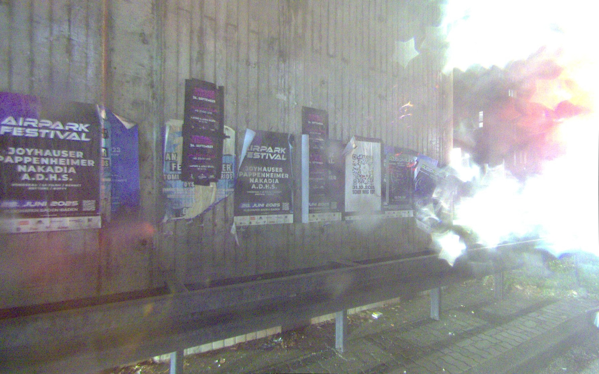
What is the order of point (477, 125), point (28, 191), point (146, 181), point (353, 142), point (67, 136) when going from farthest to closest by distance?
point (477, 125), point (353, 142), point (146, 181), point (67, 136), point (28, 191)

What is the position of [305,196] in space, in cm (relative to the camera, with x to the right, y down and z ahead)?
(4, 7, 301)

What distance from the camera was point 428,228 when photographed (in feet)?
12.9

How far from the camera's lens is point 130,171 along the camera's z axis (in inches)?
91.3

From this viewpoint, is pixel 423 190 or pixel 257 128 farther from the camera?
pixel 423 190

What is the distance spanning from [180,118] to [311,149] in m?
1.27

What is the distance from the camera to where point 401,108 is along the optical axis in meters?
3.90

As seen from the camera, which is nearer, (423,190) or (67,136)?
(67,136)

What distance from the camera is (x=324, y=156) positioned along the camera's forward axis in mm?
3239

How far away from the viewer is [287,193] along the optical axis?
2944mm

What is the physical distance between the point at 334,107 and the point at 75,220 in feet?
8.15

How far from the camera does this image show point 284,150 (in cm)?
297

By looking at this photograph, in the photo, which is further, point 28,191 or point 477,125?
point 477,125

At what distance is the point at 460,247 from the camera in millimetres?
7072

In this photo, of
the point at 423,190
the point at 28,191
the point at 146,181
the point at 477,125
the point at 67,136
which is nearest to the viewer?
the point at 28,191

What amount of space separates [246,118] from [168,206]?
3.25 ft

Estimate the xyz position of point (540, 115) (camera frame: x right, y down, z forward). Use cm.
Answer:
(3975, -1186, 5112)

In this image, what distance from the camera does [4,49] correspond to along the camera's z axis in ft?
6.21

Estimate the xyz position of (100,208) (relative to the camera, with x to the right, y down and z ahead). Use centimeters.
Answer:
(-142, 13, 217)

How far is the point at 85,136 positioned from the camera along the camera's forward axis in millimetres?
2117

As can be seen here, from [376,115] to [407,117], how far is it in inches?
22.8

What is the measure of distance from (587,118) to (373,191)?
81.9m

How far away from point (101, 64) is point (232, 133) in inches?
40.8
